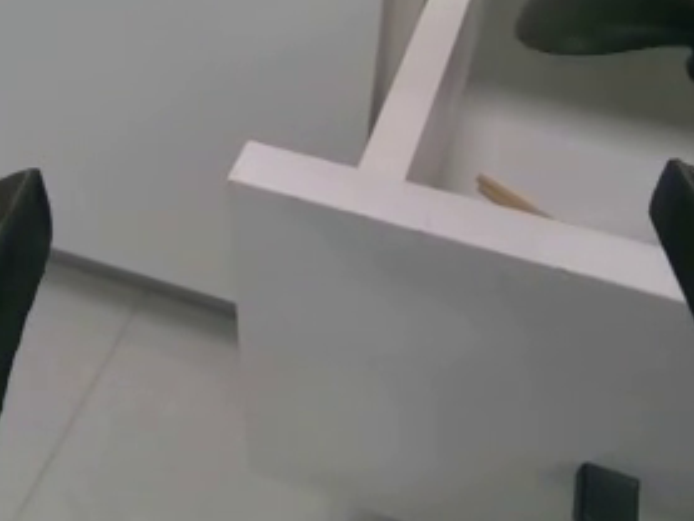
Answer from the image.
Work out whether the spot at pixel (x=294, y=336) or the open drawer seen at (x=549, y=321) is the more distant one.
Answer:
the spot at pixel (x=294, y=336)
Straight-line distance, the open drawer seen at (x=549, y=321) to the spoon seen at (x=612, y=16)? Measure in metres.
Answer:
0.113 m
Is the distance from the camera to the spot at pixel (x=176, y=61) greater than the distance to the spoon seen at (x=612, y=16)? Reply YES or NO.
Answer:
YES
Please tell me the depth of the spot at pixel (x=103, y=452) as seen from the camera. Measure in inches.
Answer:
28.3 in
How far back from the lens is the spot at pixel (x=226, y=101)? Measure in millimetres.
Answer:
538 mm
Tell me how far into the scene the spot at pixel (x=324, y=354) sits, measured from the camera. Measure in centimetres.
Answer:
29.8 cm
